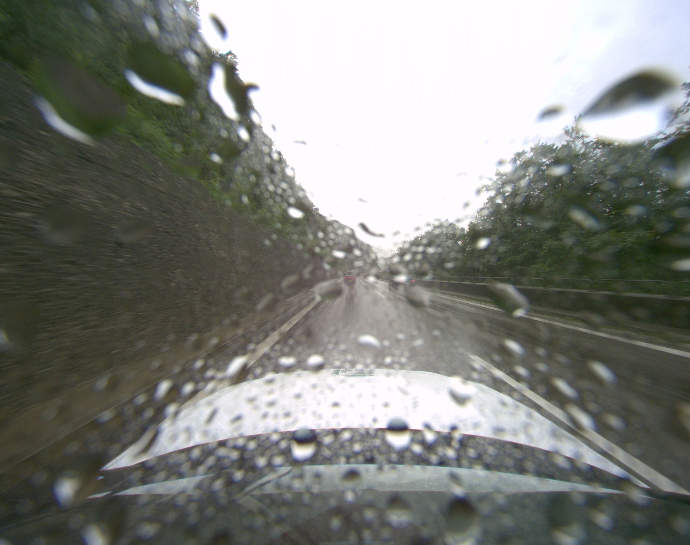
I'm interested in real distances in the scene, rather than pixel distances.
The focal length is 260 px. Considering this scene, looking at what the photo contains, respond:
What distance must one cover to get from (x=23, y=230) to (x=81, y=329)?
131cm

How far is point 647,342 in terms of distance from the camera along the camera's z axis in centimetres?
542

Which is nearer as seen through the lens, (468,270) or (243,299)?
(243,299)

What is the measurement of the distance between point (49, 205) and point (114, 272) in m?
1.11

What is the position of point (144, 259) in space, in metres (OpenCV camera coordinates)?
(-3.70, -0.21, 4.66)

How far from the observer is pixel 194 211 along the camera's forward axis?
6.94 metres

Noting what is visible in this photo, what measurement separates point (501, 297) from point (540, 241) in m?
19.6

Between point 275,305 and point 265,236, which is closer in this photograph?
point 275,305

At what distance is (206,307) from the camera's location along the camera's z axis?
6120 mm

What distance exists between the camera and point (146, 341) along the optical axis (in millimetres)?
4126

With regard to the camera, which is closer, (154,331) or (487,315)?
(154,331)

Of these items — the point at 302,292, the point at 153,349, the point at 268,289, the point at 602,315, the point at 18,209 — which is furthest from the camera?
the point at 302,292

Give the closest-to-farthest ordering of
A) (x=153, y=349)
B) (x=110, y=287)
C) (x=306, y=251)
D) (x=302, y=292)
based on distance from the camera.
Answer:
(x=110, y=287) → (x=153, y=349) → (x=302, y=292) → (x=306, y=251)

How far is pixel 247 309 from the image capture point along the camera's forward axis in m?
8.31

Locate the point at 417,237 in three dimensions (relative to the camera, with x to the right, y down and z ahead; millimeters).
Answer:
(19856, -9620, 75917)

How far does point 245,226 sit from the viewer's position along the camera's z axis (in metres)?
10.7

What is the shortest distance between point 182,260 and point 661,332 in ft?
35.9

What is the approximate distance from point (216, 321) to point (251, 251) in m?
4.68

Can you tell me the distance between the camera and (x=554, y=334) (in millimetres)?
6289

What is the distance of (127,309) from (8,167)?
2144 millimetres

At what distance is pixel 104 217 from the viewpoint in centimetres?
414

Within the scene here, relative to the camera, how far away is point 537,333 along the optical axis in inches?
253

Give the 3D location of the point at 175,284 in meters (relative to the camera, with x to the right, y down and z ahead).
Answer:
(-3.57, 0.28, 5.27)
